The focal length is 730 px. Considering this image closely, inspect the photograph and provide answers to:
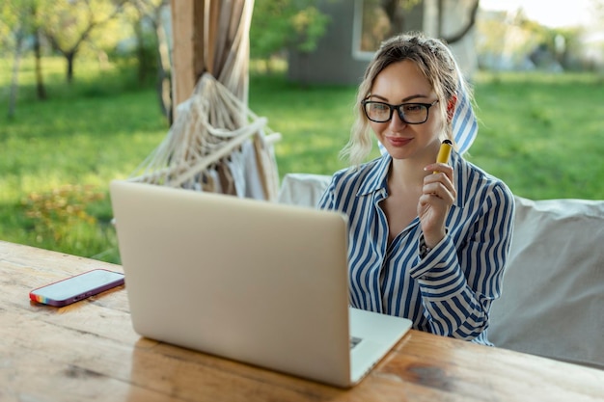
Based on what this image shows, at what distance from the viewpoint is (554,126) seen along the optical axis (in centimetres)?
530

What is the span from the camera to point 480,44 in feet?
17.2

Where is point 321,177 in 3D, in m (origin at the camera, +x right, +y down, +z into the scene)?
(0.07, -0.08, 2.44)

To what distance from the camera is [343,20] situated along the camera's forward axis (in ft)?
18.3

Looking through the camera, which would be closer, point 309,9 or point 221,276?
point 221,276

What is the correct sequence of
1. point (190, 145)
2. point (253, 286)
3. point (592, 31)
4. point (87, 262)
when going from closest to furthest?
point (253, 286), point (87, 262), point (190, 145), point (592, 31)

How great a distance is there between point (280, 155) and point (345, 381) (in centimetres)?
441

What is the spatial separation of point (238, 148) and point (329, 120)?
2.64 meters

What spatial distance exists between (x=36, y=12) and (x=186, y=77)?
2.61 meters

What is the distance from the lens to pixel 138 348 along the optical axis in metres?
1.31

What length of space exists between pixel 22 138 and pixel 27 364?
437 centimetres

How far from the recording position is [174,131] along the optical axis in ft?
9.59

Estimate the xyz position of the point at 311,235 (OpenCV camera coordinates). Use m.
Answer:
(0.01, 0.05, 1.06)

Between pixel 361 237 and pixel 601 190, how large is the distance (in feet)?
12.1

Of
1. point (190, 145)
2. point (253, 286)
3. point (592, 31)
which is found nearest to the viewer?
point (253, 286)

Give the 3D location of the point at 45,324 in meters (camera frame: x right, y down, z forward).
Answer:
(-0.50, 0.24, 1.42)

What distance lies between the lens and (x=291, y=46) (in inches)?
227

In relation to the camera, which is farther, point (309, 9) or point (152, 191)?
point (309, 9)

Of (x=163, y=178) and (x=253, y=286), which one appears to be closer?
(x=253, y=286)

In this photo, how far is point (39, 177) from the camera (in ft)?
16.7

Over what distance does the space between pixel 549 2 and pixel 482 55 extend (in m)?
0.61

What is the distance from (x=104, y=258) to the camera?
455cm

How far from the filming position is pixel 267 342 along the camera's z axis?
1187mm
